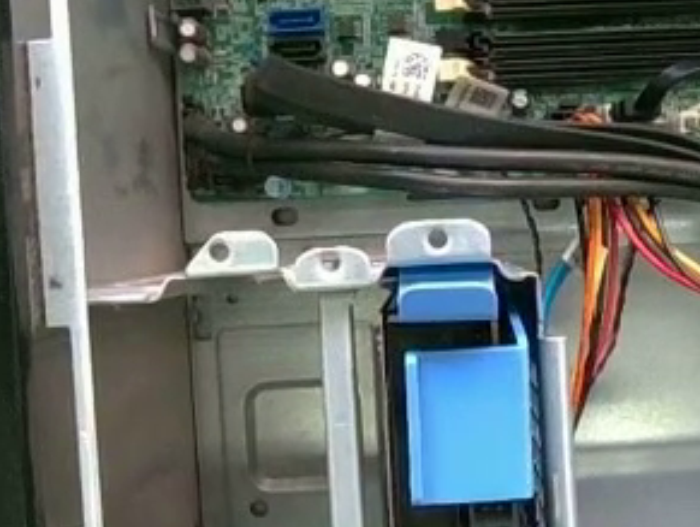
The camera sees the spot at <27, 475> at a depth of 0.15 m.
The camera sees the spot at <49, 157> at a depth of 0.15 m.
The camera sees the spot at <672, 66> at a depth of 0.28 m.
The camera sees the spot at <431, 277> at a depth of 0.16 m.
The camera sees the spot at <162, 97> at a depth of 0.29 m.
